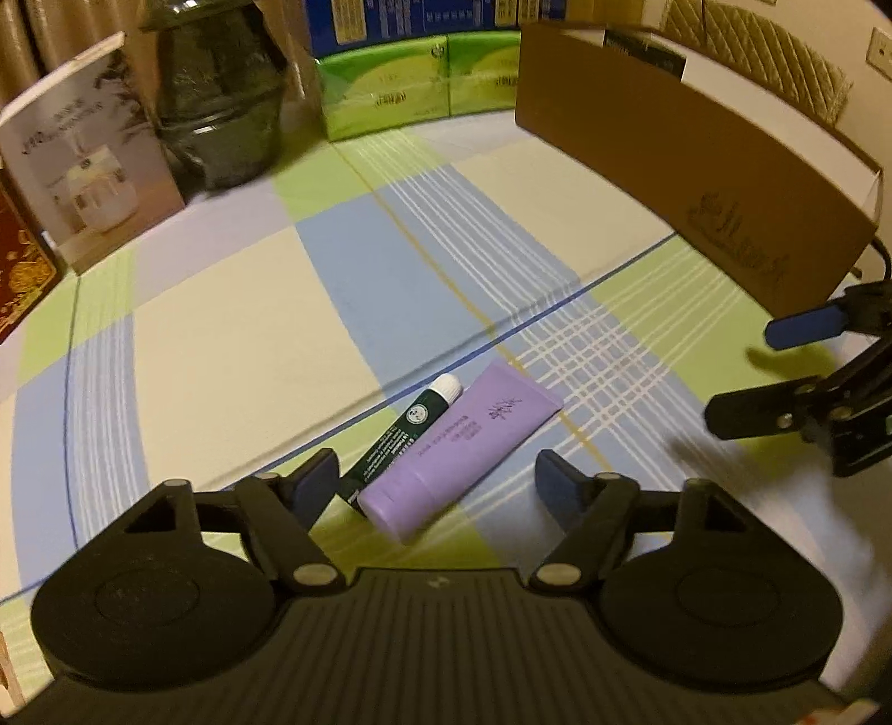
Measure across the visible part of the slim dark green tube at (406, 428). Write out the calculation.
Actual size ≈ 7.9 cm
Edge pixels: (346, 502), (451, 374)
Apparent size = √((451 − 346)² + (502 − 374)²) = 166 px
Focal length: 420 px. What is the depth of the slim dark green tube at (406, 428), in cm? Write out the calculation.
Distance from the camera = focal length × actual size / apparent size = 420 × 7.9 / 166 = 20.0 cm
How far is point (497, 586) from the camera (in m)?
0.059
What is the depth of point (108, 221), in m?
0.266
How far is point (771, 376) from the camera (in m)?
0.208
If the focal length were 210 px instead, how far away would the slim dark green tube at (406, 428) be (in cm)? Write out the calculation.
Distance from the camera = focal length × actual size / apparent size = 210 × 7.9 / 166 = 10.0 cm
